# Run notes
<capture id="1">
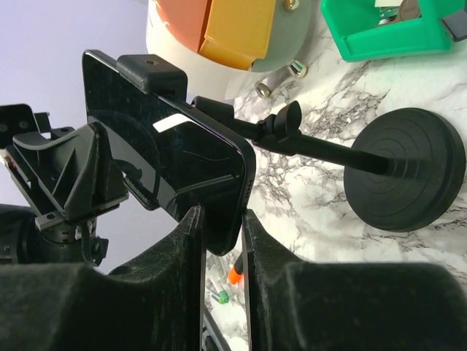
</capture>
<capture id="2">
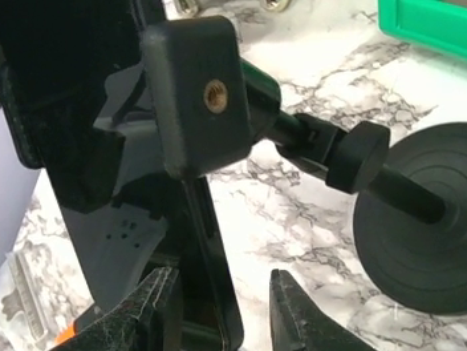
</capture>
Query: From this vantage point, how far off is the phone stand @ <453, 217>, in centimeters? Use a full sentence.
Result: From the look of it, the phone stand @ <453, 217> is 28.0 centimeters from the camera.
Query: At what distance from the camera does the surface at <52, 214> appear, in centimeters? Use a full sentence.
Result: The z-distance from the camera to the surface at <52, 214> is 64.0 centimeters.
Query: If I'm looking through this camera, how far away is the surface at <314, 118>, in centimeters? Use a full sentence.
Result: Along the camera's viewing axis, the surface at <314, 118> is 19.4 centimeters out.
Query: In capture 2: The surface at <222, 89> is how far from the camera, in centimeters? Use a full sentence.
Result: Along the camera's viewing axis, the surface at <222, 89> is 12.4 centimeters out.
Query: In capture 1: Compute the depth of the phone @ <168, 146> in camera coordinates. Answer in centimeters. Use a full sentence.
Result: The phone @ <168, 146> lies at roughly 15.1 centimeters from the camera.
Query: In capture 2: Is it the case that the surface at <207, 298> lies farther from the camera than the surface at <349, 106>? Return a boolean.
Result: false
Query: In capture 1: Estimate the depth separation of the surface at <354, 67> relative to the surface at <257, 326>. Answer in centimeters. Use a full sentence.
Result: The range offset of the surface at <354, 67> beyond the surface at <257, 326> is 28.3 centimeters.
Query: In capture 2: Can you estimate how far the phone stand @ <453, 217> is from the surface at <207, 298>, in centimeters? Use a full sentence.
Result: The distance of the surface at <207, 298> from the phone stand @ <453, 217> is about 18.9 centimeters.
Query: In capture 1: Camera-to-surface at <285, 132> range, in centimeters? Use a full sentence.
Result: The distance between the lens and the surface at <285, 132> is 17.4 centimeters.
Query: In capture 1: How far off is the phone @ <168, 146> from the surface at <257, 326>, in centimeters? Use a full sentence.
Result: A straight line from the surface at <257, 326> to the phone @ <168, 146> would be 10.8 centimeters long.
